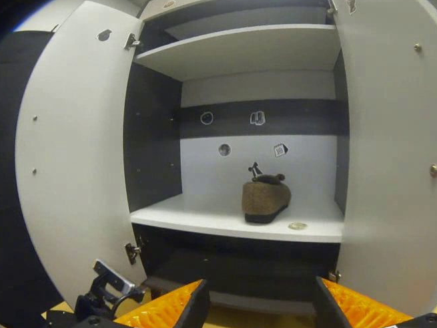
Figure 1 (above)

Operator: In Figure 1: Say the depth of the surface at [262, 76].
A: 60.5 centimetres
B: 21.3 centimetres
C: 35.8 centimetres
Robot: A
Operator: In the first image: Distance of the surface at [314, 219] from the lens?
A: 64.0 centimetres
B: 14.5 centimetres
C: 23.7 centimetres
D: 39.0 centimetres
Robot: D
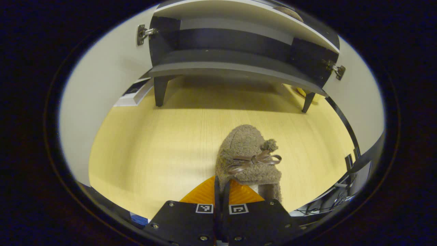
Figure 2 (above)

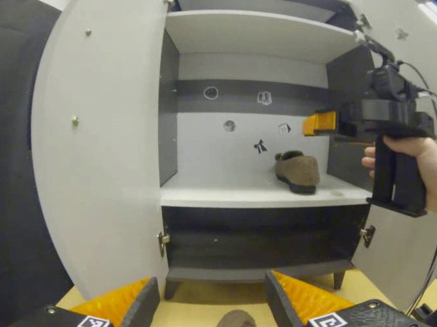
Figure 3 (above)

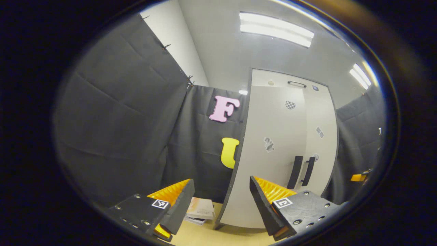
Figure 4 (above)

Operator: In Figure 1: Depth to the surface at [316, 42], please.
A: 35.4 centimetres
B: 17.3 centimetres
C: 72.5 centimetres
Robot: A
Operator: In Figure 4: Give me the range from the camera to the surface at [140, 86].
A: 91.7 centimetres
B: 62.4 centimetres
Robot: B
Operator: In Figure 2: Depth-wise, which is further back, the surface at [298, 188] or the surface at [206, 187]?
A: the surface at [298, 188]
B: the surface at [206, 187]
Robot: A
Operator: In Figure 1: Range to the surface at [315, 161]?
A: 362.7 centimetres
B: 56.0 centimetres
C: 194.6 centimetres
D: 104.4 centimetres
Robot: B
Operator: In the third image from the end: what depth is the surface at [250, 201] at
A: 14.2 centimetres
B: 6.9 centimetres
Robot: B
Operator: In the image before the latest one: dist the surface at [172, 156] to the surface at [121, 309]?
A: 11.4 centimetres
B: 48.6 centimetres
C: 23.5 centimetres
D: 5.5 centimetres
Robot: B
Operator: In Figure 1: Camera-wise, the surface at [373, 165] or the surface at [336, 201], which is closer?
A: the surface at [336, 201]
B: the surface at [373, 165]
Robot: B
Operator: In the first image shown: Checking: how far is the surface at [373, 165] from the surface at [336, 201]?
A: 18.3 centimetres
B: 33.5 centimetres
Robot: B
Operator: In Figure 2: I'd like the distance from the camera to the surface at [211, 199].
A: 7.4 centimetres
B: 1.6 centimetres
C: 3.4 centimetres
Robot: A
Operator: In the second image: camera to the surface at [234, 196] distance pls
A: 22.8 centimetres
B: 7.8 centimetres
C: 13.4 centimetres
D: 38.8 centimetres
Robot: B
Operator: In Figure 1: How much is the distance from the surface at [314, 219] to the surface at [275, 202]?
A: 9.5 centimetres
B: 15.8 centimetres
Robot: A
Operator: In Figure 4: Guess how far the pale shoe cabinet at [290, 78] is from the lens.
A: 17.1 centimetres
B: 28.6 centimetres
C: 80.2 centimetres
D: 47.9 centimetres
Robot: D
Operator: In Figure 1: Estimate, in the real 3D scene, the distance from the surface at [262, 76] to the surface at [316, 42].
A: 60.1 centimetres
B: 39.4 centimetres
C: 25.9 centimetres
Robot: C
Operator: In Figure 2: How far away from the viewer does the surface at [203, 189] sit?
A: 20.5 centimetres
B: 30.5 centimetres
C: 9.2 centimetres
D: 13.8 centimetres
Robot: C
